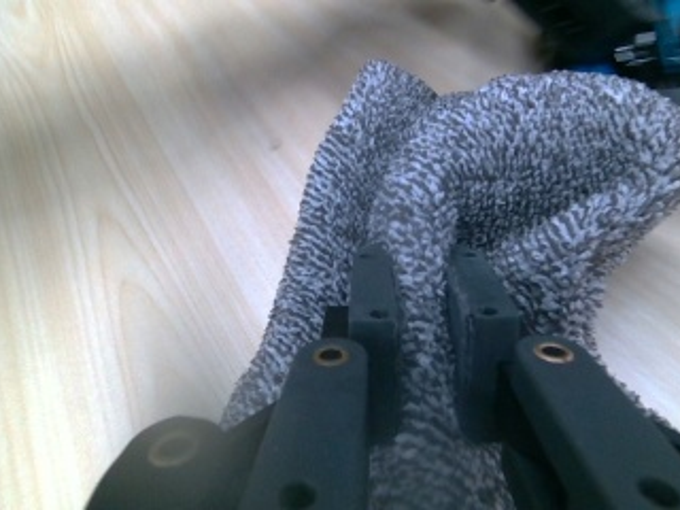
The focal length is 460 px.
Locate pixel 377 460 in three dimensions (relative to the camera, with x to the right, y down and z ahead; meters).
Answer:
(0.006, 0.034, 0.076)

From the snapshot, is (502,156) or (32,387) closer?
(502,156)

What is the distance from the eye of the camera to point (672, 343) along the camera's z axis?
123mm

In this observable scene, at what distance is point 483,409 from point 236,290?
0.118 metres

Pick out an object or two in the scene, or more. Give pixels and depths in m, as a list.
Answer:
- grey textured cloth (517, 160): 0.084 m

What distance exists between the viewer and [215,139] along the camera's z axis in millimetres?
215

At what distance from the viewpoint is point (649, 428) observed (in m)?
0.049

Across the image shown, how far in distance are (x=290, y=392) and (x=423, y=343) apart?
3.1 centimetres

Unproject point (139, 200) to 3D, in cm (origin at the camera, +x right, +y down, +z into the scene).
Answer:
(-8.8, -2.4, 21.0)

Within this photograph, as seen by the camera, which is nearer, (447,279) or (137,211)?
(447,279)

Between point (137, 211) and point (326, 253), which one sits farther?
point (137, 211)

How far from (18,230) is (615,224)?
244 mm

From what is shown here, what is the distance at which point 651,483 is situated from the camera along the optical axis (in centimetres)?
4.3

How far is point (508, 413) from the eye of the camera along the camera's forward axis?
0.221ft

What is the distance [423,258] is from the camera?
0.282 ft

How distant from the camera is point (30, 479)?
16.1 cm

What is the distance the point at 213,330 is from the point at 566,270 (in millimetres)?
124

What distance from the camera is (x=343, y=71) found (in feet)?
0.700
